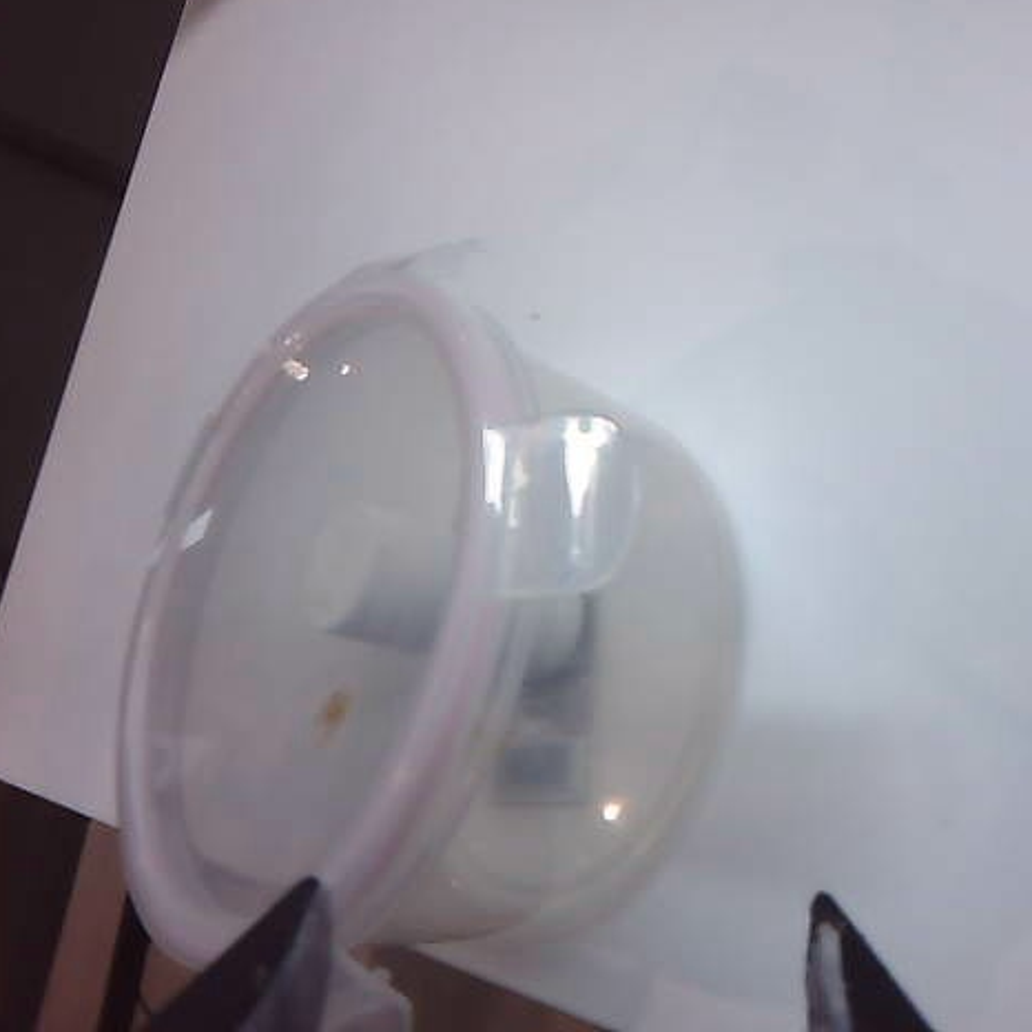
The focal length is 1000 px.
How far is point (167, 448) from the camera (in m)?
0.58
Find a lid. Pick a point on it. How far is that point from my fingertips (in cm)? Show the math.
Where the fingertips would meet: pixel (565, 889), depth ≈ 9.6 cm
Lid: pixel (377, 501), depth ≈ 24.3 cm
Ahead = object depth - fingertip depth = 24.3 - 9.6 = 14.7 cm
Right of the fingertips ≈ -5.9 cm
Down from the fingertips ≈ -3.6 cm
Straight-line distance = √(ahead² + right² + down²) = √(14.7² + (-5.9)² + (-3.6)²) = 16.2 cm
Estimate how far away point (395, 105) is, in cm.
48.2
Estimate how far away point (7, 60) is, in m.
2.48
